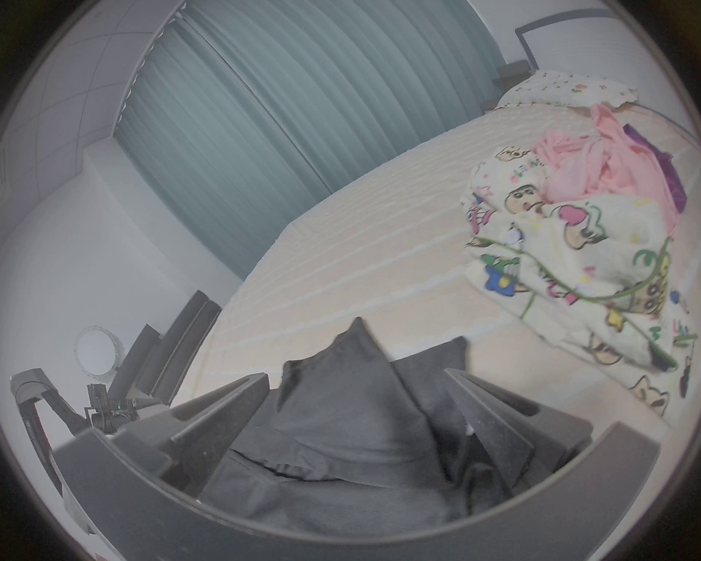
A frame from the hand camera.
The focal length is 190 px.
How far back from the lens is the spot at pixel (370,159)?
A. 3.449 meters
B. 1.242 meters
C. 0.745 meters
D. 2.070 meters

B. 1.242 meters

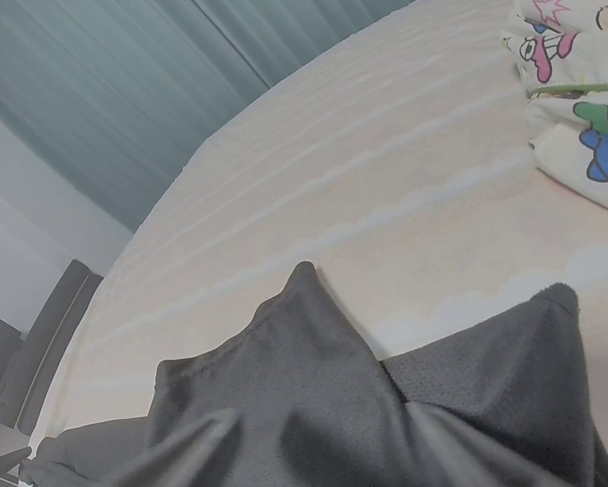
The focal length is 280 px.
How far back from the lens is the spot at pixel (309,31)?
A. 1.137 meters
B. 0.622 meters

A. 1.137 meters

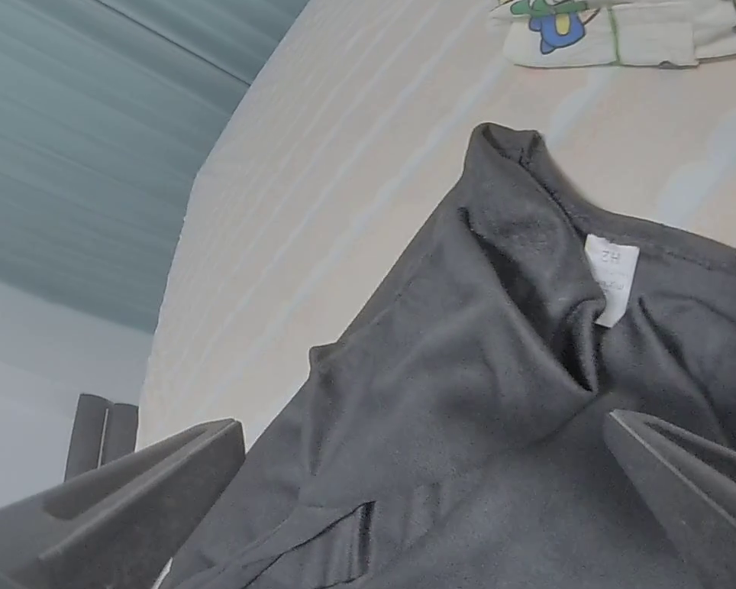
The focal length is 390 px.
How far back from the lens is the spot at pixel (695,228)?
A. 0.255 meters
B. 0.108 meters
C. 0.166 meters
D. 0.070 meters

B. 0.108 meters

